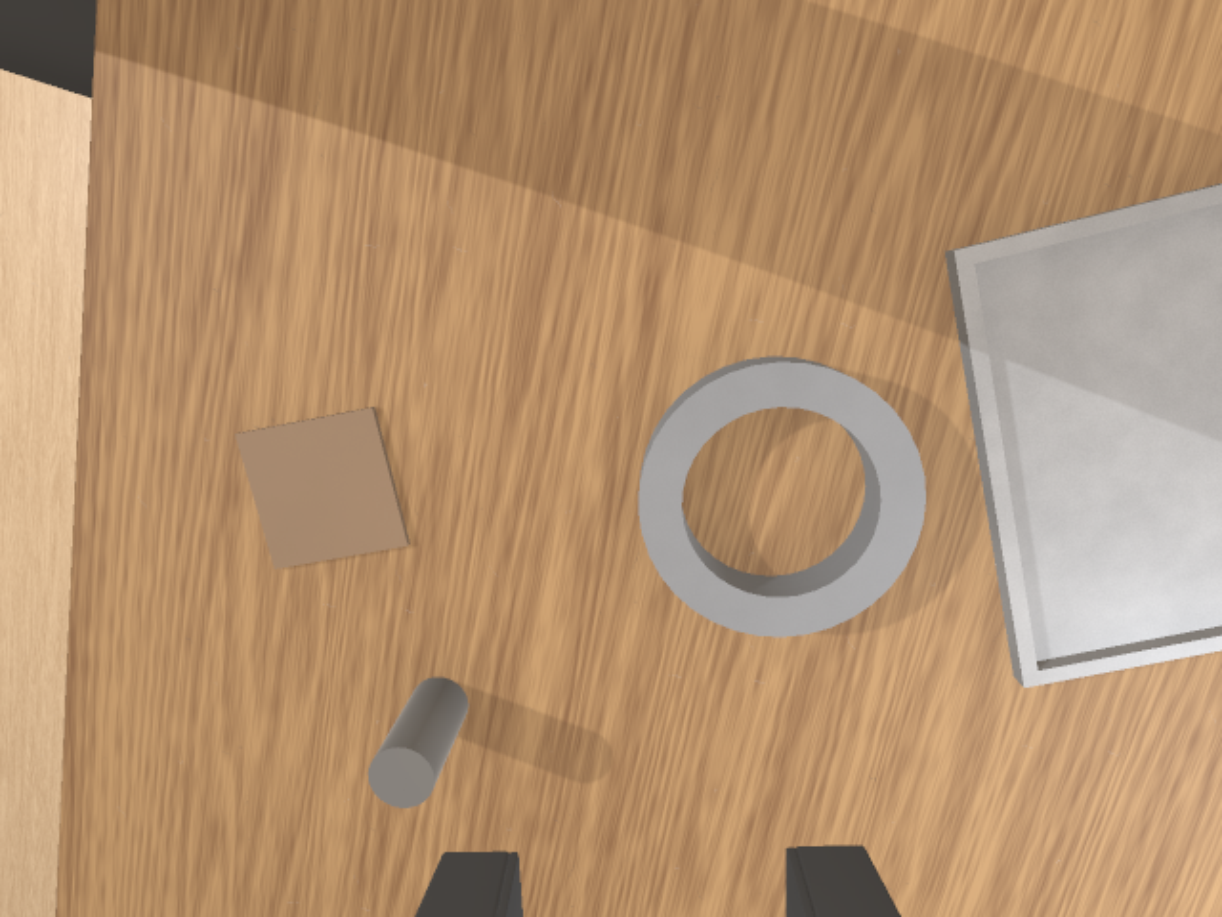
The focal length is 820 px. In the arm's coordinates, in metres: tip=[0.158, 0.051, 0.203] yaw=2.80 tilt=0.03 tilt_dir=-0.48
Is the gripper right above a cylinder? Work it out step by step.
Cylinder: pixel (419, 744)
Spot straight below the gripper: (656, 489)
Offset right in the image ≈ -0.094 m
Offset up in the image ≈ -0.092 m
Image right, in the arm's axes = (cos(yaw), sin(yaw)) = (cos(2.80), sin(2.80)) = (-0.942, 0.335)
Image up, in the arm's axes = (-sin(yaw), cos(yaw)) = (-0.335, -0.942)
Move = offset right · image right + offset up · image up = -0.094 · (-0.942, 0.335) + (-0.092) · (-0.335, -0.942) = (0.119, 0.055) m
New position = tip + move = (0.158, 0.051) + (0.119, 0.055) = (0.277, 0.106) m
Distance to move = √(0.119² + 0.055²) = 0.131 m
Lined up (within 0.02 m)? 0.131 ≥ 0.02, so no
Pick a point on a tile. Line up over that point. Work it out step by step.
Tile: pixel (323, 488)
Spot straight below the gripper: (656, 489)
Offset right in the image ≈ -0.141 m
Offset up in the image ≈ 0.000 m
Image right, in the arm's axes = (cos(yaw), sin(yaw)) = (cos(2.80), sin(2.80)) = (-0.942, 0.335)
Image up, in the arm's axes = (-sin(yaw), cos(yaw)) = (-0.335, -0.942)
Move = offset right · image right + offset up · image up = -0.141 · (-0.942, 0.335) + 0.000 · (-0.335, -0.942) = (0.133, -0.047) m
New position = tip + move = (0.158, 0.051) + (0.133, -0.047) = (0.291, 0.004) m
Distance to move = √(0.133² + (-0.047)²) = 0.141 m
Lined up to begin with (within 0.02 m)? 0.141 ≥ 0.02, so no
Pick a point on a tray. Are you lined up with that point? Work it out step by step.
Tray: pixel (1100, 432)
Spot straight below the gripper: (656, 489)
Offset right in the image ≈ 0.176 m
Offset up in the image ≈ 0.014 m
Image right, in the arm's axes = (cos(yaw), sin(yaw)) = (cos(2.80), sin(2.80)) = (-0.942, 0.335)
Image up, in the arm's axes = (-sin(yaw), cos(yaw)) = (-0.335, -0.942)
Move = offset right · image right + offset up · image up = 0.176 · (-0.942, 0.335) + 0.014 · (-0.335, -0.942) = (-0.170, 0.046) m
New position = tip + move = (0.158, 0.051) + (-0.170, 0.046) = (-0.012, 0.097) m
Distance to move = √((-0.170)² + 0.046²) = 0.176 m
Lined up (within 0.02 m)? 0.176 ≥ 0.02, so no
